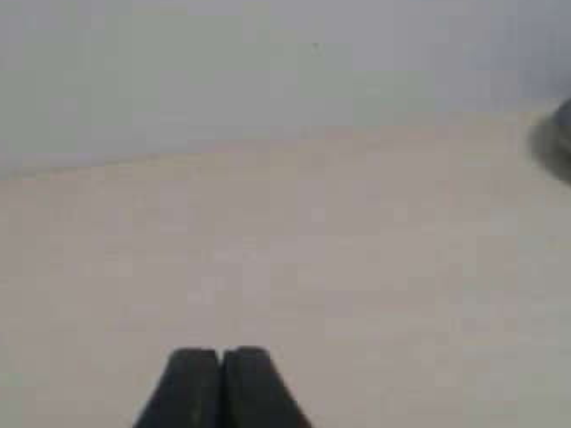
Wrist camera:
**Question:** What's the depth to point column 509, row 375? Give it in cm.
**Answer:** Depth: 42.5 cm.

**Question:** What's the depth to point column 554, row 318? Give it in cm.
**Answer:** Depth: 46.2 cm.

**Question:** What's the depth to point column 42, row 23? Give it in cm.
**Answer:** Depth: 60.5 cm.

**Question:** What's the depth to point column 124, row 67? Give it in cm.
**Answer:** Depth: 63.2 cm.

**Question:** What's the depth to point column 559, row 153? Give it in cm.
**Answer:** Depth: 62.9 cm.

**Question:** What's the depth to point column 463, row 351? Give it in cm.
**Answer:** Depth: 44.3 cm.

